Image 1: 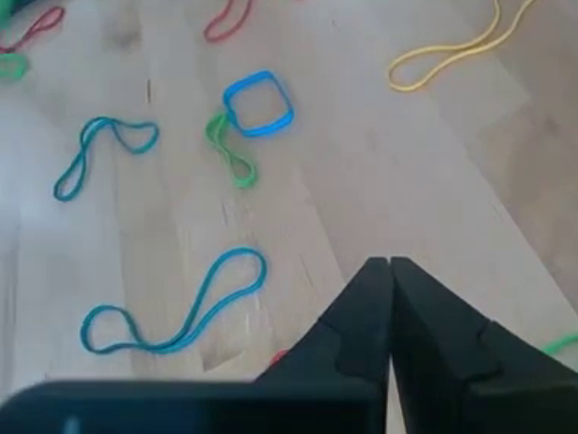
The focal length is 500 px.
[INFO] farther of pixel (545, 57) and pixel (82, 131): Pixel (82, 131).
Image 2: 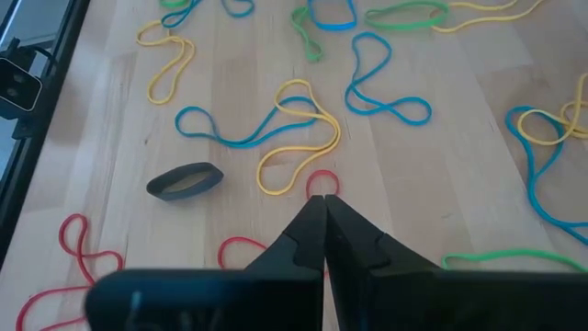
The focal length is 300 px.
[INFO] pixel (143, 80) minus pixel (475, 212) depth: 12 cm.
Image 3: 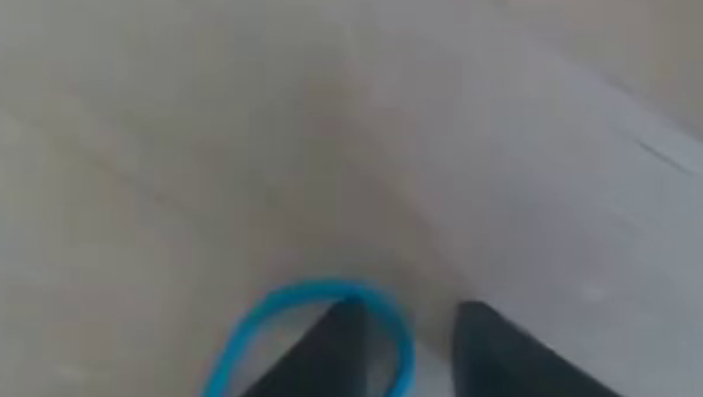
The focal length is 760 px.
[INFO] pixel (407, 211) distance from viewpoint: 10 cm.
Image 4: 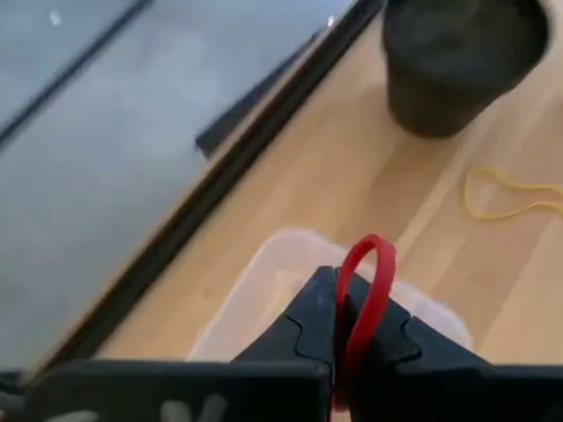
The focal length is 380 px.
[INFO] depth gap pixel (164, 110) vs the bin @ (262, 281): 108 cm.
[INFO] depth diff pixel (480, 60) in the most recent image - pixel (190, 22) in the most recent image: -127 cm.
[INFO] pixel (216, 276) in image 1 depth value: 31 cm.
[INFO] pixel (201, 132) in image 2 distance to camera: 28 cm.
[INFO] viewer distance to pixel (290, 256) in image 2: 6 cm.
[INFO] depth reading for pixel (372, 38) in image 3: 9 cm.
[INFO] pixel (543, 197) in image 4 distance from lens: 31 cm.
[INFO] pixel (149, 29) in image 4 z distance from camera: 154 cm.
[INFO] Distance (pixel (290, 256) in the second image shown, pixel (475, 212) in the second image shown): 19 cm.
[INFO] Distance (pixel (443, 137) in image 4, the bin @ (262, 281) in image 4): 21 cm.
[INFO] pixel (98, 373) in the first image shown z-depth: 32 cm.
